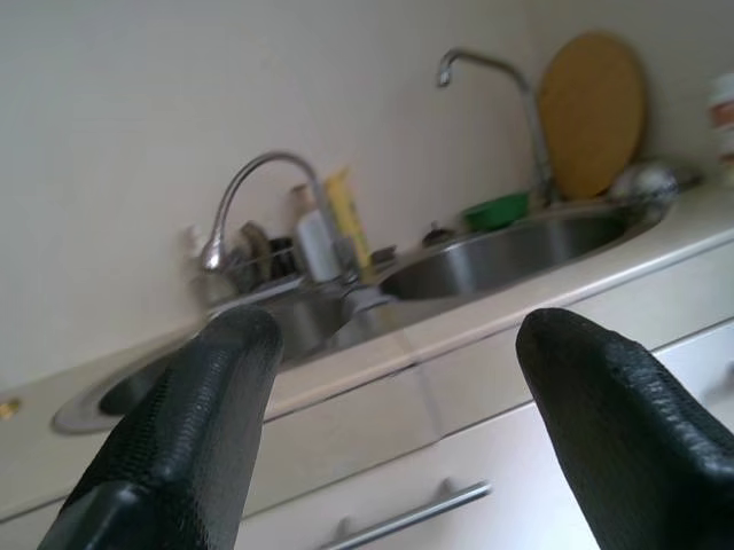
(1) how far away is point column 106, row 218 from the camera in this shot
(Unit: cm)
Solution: 86.7 centimeters
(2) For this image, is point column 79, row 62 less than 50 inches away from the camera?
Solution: yep
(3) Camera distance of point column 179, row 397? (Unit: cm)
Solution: 6.4 centimeters
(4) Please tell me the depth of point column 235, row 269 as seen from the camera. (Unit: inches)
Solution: 33.6 inches
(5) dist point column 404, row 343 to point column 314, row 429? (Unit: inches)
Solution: 4.3 inches
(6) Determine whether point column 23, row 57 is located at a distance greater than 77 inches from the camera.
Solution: nope
